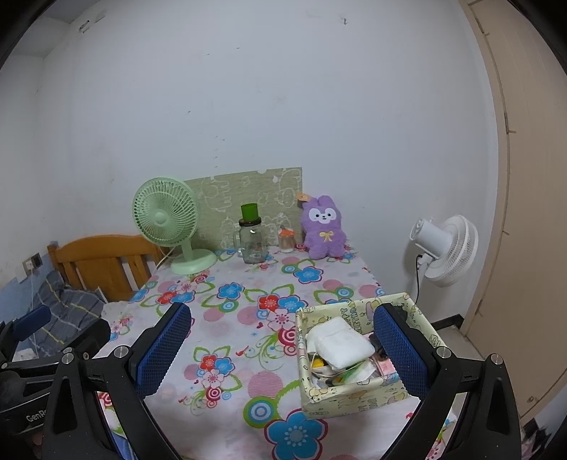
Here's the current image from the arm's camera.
From the camera's point of view, which is nearer: the spot at pixel column 137, row 215 or the spot at pixel column 392, row 119? Answer: the spot at pixel column 137, row 215
Quick one: depth of the spot at pixel column 127, row 298 (inches)? Answer: 34.9 in
Which has the lower depth value, the spot at pixel column 320, row 175 or the spot at pixel column 322, row 420? Answer: the spot at pixel column 322, row 420
